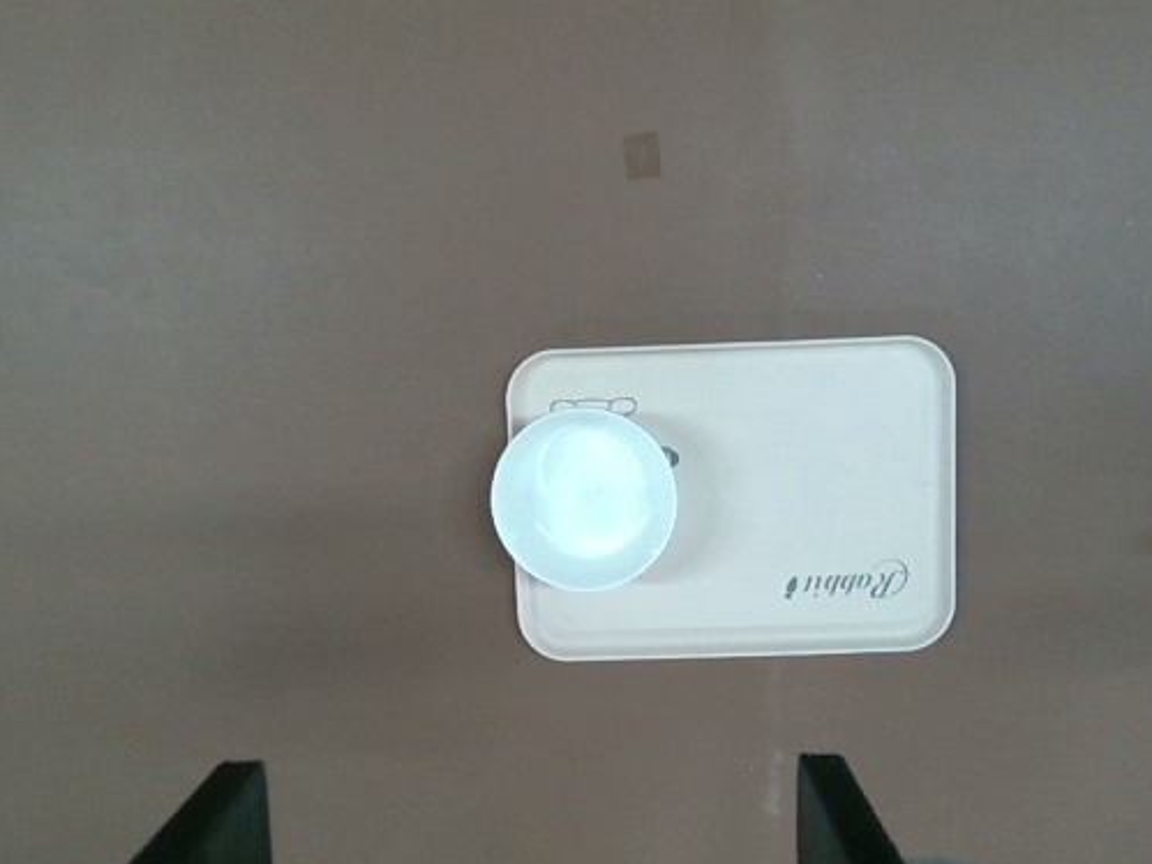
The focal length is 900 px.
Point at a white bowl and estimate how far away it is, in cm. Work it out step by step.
Pixel: (582, 495)
Edge pixels: (492, 500), (675, 500)
Size in pixels = 675 - 492 = 183 px
Real size: about 11.9 cm
Depth = focal length * real size / size in pixels = 900 * 11.9 / 183 = 58.5 cm
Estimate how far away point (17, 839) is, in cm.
67.5
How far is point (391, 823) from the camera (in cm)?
66.2
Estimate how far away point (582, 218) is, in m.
0.609
